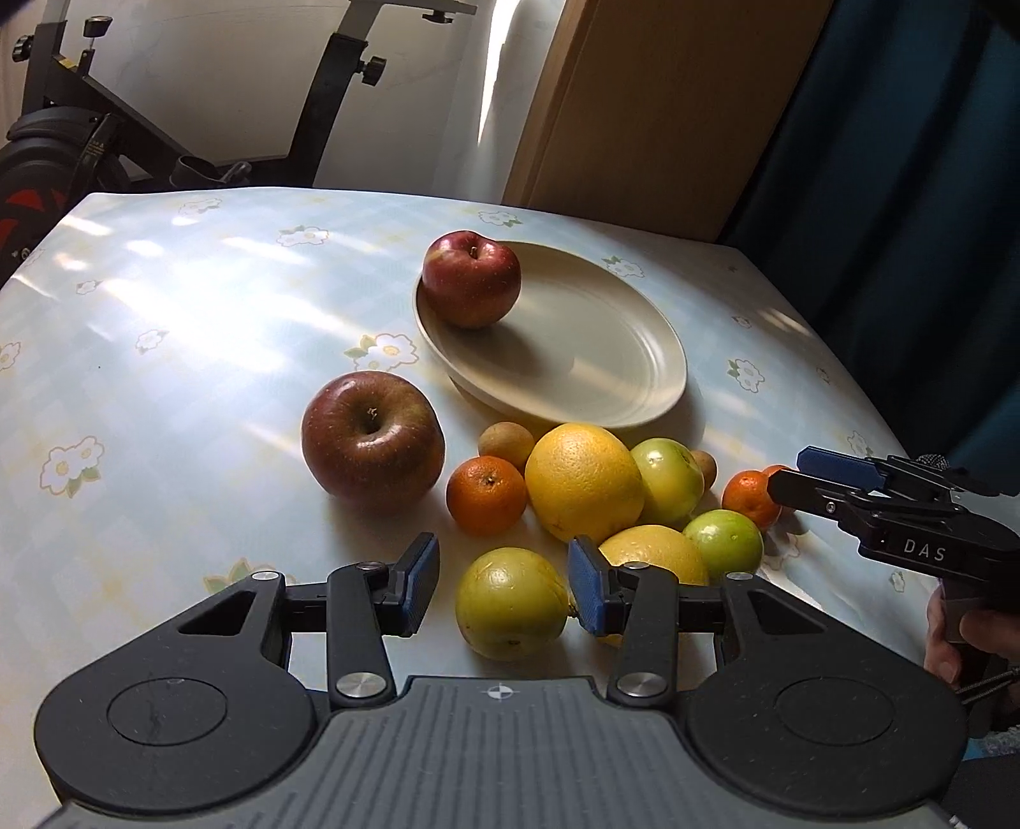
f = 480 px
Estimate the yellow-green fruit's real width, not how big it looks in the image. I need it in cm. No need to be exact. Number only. 5
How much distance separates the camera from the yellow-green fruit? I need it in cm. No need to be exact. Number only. 17
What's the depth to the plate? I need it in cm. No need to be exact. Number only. 34
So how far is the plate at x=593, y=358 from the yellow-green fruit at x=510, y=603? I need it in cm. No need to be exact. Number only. 22
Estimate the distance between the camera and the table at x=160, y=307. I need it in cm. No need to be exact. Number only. 27
